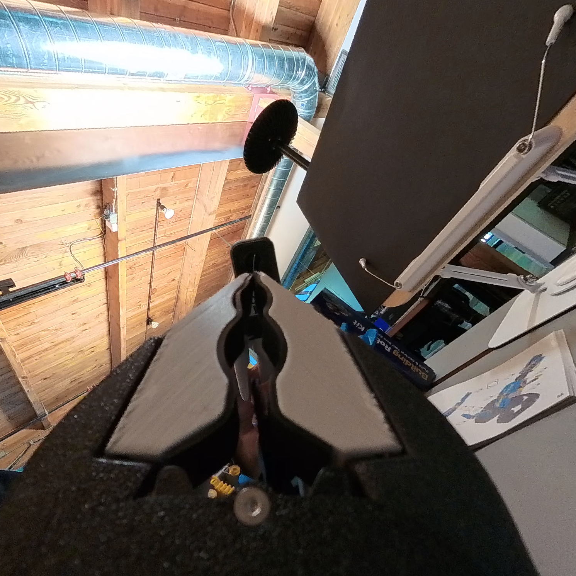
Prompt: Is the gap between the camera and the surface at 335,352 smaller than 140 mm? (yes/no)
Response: Yes.

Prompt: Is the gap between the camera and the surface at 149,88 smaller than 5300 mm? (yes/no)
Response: Yes.

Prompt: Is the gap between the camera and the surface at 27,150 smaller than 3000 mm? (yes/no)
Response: Yes.

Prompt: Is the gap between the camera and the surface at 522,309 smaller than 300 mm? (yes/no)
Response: No.

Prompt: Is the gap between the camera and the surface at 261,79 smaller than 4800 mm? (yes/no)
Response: Yes.

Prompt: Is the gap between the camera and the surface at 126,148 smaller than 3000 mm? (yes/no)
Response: Yes.

